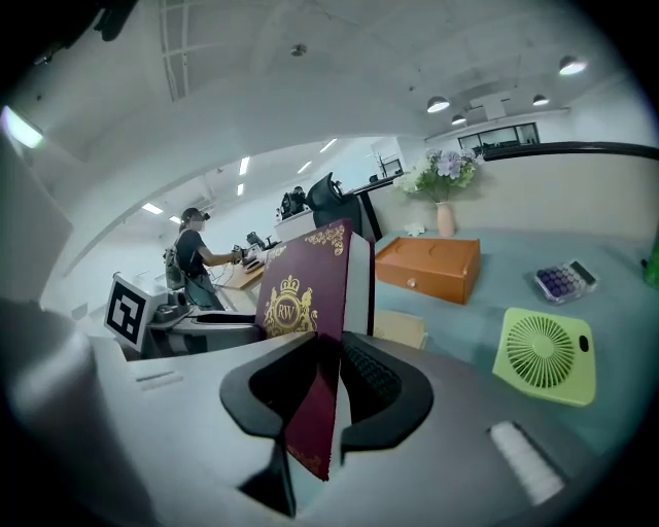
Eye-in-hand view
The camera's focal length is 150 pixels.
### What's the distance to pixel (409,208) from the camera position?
0.620 m

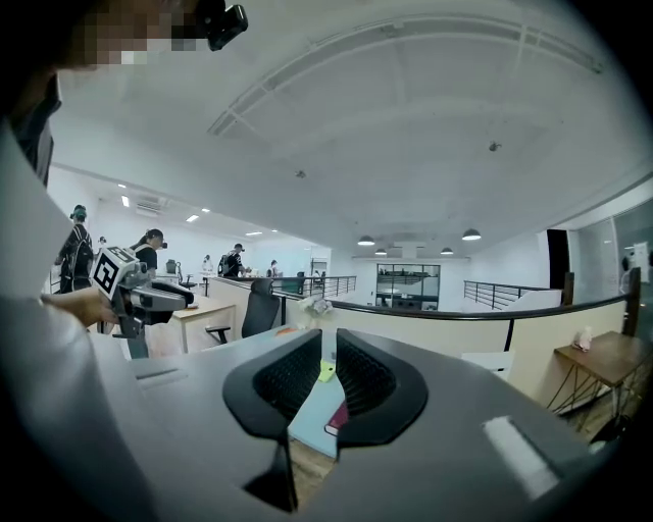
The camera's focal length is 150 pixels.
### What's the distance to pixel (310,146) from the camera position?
2.546 m

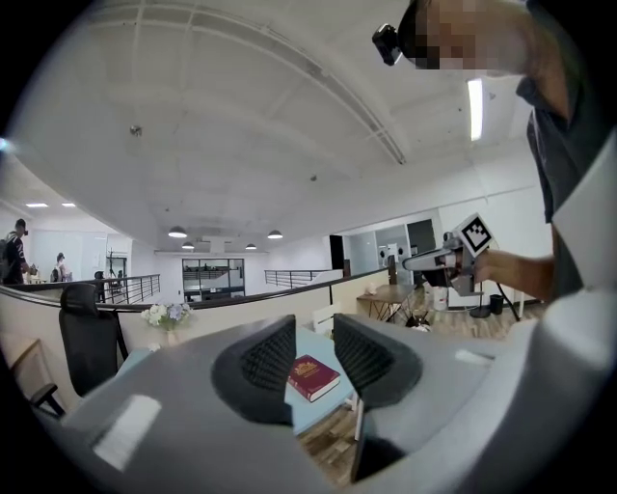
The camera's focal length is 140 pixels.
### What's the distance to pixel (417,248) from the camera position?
4.227 m

